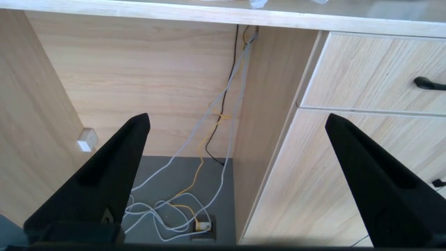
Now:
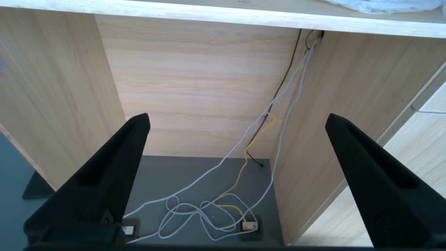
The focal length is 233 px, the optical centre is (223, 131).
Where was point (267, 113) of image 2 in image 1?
[220, 111]
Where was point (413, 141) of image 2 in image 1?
[307, 139]
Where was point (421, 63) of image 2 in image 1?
[301, 55]
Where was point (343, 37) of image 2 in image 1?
[267, 31]
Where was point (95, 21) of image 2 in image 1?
[25, 16]
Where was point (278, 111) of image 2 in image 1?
[231, 110]
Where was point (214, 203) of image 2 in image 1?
[169, 202]
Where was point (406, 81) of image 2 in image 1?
[294, 75]
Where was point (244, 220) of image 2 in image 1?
[196, 220]
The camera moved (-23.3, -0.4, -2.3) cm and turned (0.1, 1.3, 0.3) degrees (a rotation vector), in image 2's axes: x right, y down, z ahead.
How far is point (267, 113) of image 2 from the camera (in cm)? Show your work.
Same point in image 1: (220, 111)
Lens distortion: small
Corrected for the turn = (220, 111) rotated by (-0.1, -1.3, -0.3) degrees = (215, 111)
Shift in x = 215 - 267 = -52 px
Pixels from centre = 215 - 223 = -8 px
Depth = (focal length * move right - pixels from centre * move ahead) / shift = (233 * (-23.3) - (-8) * (-2.3)) / (-52) = (-5428.9 - 18.4) / (-52) = -5447.3 / (-52) = 104.8 cm
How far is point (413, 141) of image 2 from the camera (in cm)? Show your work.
Same point in image 1: (307, 139)
Lens distortion: small
Corrected for the turn = (307, 139) rotated by (-0.1, -1.3, -0.3) degrees = (301, 139)
Shift in x = 301 - 413 = -112 px
Pixels from centre = 301 - 223 = 78 px
Depth = (focal length * move right - pixels from centre * move ahead) / shift = (233 * (-23.3) - 78 * (-2.3)) / (-112) = (-5428.9 - (-179.4)) / (-112) = -5249.5 / (-112) = 46.9 cm
